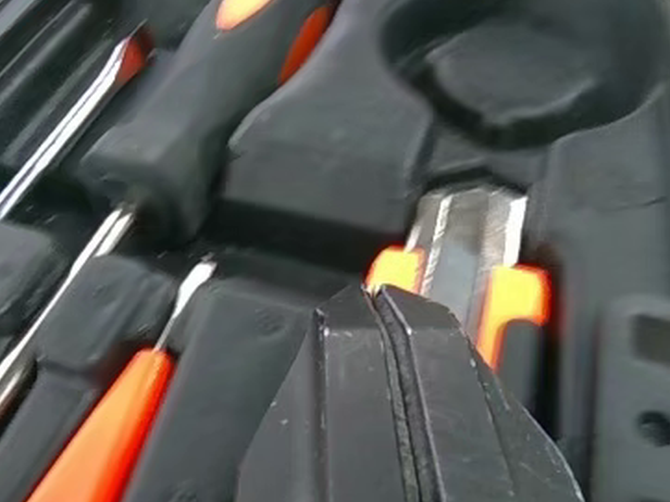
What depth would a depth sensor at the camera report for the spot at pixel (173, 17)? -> approx. 18.4 centimetres
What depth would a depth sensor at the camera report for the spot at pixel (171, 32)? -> approx. 18.0 centimetres
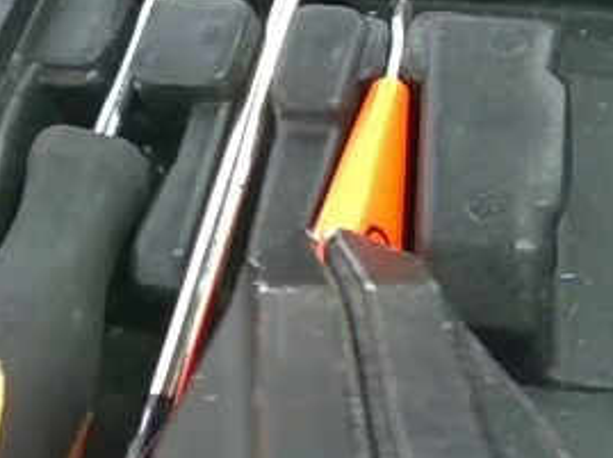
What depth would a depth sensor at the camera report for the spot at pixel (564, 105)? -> approx. 12.9 centimetres
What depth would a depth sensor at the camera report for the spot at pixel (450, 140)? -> approx. 12.6 centimetres
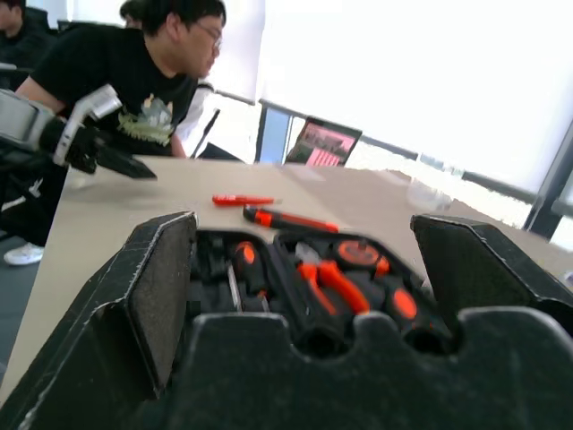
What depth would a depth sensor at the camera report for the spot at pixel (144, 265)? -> approx. 6.4 centimetres
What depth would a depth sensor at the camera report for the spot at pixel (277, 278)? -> approx. 32.5 centimetres
